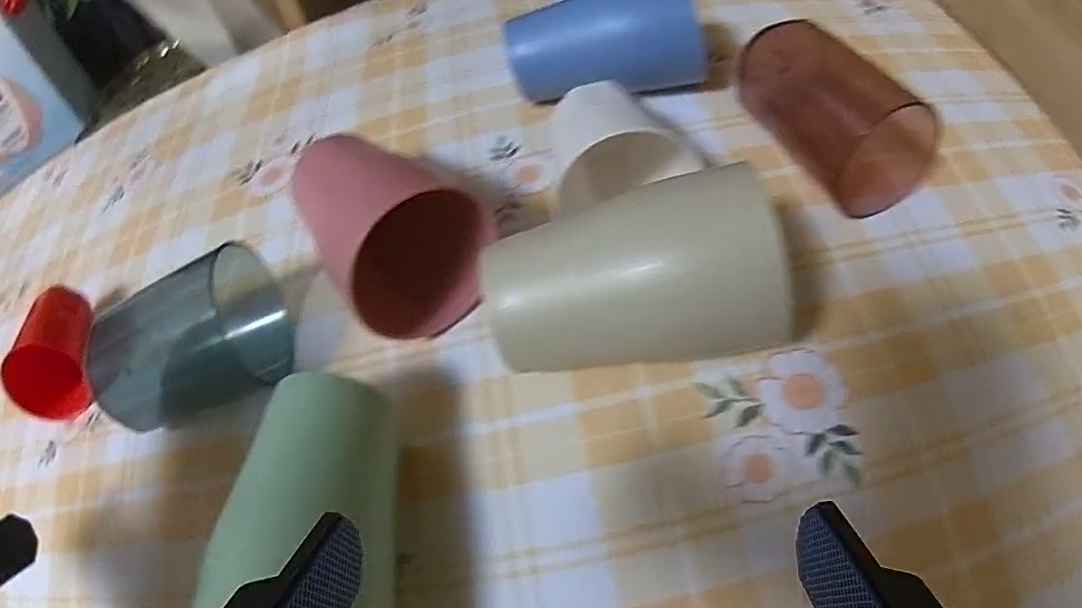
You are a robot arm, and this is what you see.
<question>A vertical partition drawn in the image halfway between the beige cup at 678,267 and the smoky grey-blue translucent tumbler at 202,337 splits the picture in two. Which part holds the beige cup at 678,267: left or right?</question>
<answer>right</answer>
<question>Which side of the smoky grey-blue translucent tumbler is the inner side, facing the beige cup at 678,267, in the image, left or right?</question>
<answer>right</answer>
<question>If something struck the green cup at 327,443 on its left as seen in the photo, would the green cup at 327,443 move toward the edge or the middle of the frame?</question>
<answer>the middle</answer>
